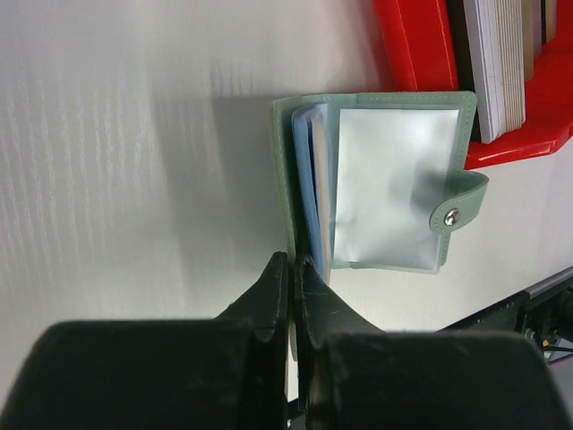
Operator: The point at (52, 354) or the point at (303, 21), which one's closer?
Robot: Of the point at (303, 21) and the point at (52, 354), the one in front from the camera's view is the point at (52, 354).
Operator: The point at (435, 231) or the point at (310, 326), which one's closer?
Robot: Of the point at (310, 326) and the point at (435, 231), the one in front from the camera's view is the point at (310, 326).
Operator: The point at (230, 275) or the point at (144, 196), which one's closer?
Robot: Of the point at (144, 196) and the point at (230, 275), the one in front from the camera's view is the point at (144, 196).
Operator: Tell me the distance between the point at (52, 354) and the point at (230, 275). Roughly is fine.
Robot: The 3D distance between the point at (52, 354) and the point at (230, 275) comes to 153 millimetres.
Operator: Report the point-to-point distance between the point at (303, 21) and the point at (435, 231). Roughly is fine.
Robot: The direct distance between the point at (303, 21) and the point at (435, 231) works out to 120 millimetres.
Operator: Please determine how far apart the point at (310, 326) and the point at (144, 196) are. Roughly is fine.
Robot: A string stretched from the point at (310, 326) to the point at (144, 196) would measure 107 millimetres.
